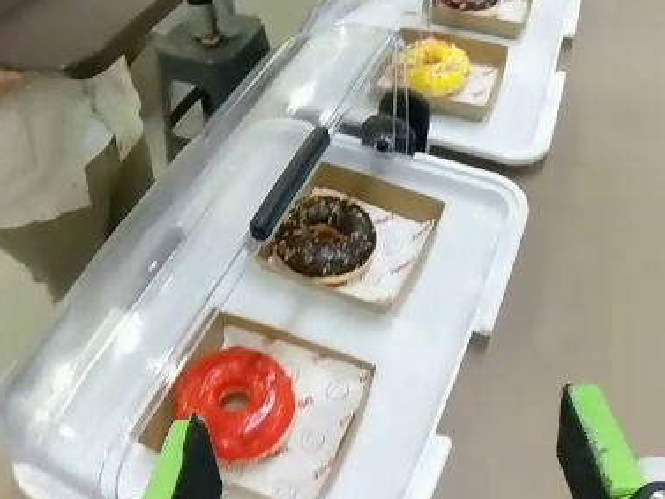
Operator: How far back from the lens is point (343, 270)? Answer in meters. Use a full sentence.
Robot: The distance from the camera to point (343, 270) is 0.541 m.
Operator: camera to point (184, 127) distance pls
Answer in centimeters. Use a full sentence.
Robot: The estimated depth of point (184, 127) from the camera is 196.1 cm.
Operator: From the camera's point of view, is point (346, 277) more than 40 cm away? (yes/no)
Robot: yes
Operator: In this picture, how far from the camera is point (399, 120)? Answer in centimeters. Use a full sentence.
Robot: Relative to the camera, point (399, 120) sits at a depth of 58.8 cm.
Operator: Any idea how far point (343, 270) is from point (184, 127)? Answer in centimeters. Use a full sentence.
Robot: The straight-line distance between point (343, 270) and point (184, 127) is 155.1 cm.
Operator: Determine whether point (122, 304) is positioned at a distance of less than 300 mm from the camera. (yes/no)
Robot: no
